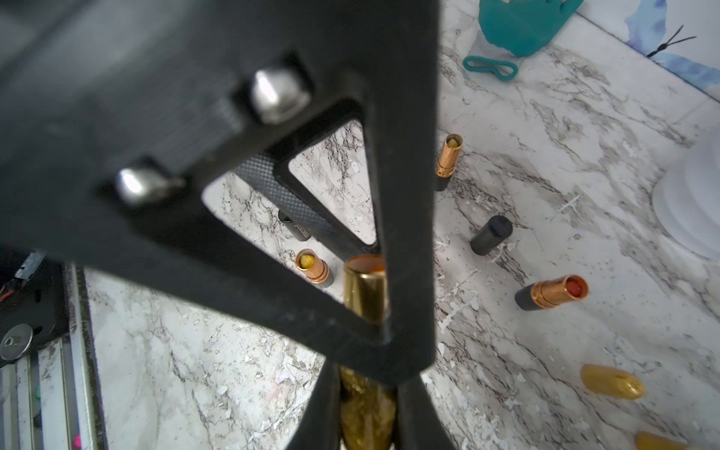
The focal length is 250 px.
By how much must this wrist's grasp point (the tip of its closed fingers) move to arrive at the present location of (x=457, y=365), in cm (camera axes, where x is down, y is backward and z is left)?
(6.2, -11.8, -8.1)

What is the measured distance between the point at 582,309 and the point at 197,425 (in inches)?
13.55

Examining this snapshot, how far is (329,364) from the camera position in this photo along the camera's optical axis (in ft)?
0.282

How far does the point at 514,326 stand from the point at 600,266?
0.102 metres

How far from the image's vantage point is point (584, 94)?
0.311 meters

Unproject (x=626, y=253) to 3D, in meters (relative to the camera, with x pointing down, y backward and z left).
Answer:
(0.026, -0.237, -0.250)

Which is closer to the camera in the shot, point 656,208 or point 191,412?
point 191,412

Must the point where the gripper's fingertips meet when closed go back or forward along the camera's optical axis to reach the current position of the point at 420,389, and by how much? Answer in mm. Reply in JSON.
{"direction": "back", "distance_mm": 21}

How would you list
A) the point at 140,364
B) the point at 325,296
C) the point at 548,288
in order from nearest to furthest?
the point at 325,296
the point at 548,288
the point at 140,364

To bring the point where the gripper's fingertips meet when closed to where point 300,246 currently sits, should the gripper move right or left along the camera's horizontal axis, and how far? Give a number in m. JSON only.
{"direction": "left", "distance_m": 0.065}

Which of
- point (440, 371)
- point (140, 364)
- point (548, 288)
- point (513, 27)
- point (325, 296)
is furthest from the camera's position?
point (513, 27)

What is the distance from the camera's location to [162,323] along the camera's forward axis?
0.804 ft

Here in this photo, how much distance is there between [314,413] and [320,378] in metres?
0.014

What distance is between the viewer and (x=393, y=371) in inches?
2.63

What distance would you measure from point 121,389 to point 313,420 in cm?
27.7

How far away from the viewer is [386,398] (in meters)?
0.072

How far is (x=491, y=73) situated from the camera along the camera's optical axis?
333mm

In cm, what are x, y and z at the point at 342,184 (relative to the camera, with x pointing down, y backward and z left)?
(-4.1, -28.6, 2.2)

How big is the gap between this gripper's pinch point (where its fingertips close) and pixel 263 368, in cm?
17.0

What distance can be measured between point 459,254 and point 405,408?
198 mm

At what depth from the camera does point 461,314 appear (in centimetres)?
22.8

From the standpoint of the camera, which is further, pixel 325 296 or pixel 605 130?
pixel 605 130

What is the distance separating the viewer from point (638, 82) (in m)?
0.313

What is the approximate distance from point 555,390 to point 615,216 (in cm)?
17.1

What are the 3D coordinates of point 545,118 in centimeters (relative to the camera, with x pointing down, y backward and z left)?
(-11.6, -30.0, -22.0)

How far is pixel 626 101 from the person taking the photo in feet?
0.993

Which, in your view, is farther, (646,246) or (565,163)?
(565,163)
